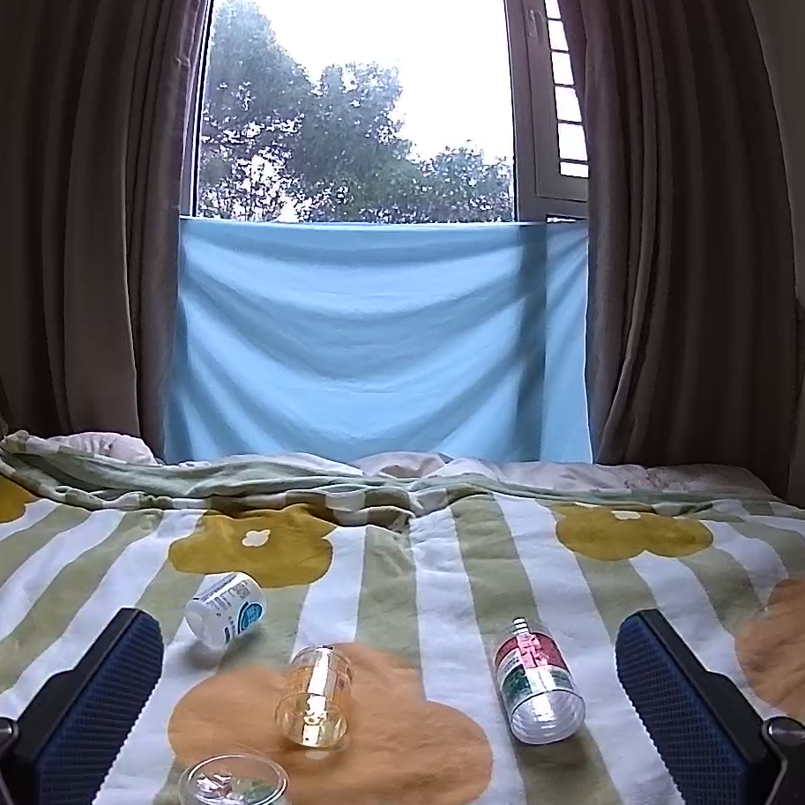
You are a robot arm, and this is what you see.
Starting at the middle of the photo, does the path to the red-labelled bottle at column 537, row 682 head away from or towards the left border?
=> away from
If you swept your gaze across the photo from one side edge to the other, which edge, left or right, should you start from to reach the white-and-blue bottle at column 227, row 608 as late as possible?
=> right
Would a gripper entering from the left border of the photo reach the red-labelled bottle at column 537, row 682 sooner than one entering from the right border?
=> no
